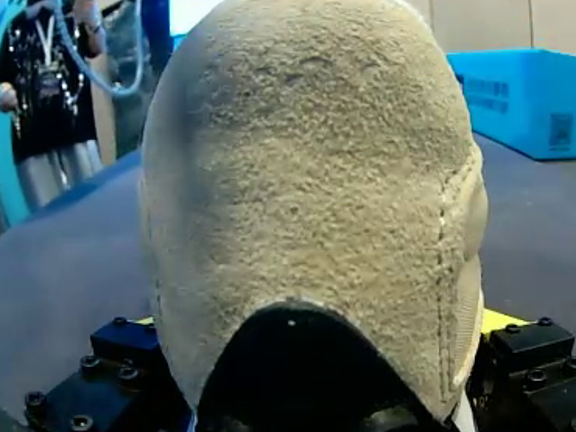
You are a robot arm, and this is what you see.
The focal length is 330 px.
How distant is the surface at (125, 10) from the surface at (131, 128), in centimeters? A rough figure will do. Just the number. 96
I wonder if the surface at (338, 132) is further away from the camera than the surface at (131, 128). no
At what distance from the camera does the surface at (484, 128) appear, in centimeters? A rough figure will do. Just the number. 44
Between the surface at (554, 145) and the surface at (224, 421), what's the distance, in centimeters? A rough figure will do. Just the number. 44
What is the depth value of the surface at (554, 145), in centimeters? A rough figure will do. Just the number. 30
